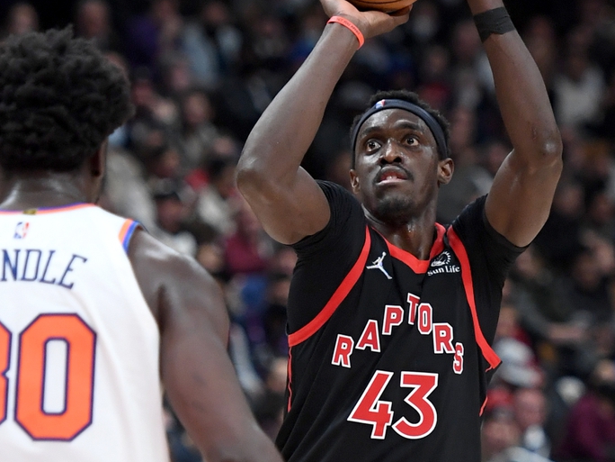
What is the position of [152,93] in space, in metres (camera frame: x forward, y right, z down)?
(23.57, -1.44, -1.28)

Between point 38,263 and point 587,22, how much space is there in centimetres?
2827

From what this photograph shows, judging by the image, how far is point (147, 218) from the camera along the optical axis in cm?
2101

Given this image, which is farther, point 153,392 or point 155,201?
point 155,201

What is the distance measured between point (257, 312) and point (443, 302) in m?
13.1

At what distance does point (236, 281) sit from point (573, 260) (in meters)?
6.58

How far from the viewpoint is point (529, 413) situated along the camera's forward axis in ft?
65.1

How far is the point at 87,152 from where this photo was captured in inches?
233

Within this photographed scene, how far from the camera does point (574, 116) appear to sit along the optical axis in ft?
102

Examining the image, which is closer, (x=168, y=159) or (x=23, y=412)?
(x=23, y=412)

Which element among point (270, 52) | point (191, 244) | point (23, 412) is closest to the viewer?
point (23, 412)

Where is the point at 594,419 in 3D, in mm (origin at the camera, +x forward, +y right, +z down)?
(21384, 2403, 1572)

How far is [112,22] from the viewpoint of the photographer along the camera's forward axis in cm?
2529

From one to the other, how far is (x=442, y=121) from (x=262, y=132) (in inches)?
65.3

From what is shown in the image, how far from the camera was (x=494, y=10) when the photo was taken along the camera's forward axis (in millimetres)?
8141

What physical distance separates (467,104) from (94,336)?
23369mm

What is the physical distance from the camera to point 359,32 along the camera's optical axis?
7717 millimetres

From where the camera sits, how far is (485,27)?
815cm

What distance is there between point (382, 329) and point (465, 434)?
400 millimetres

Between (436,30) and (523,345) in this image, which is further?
(436,30)

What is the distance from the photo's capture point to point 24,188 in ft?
19.2

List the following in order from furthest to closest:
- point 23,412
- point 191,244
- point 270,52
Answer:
point 270,52 > point 191,244 > point 23,412

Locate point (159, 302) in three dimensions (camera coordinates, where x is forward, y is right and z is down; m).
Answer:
(5.60, -0.33, 0.16)
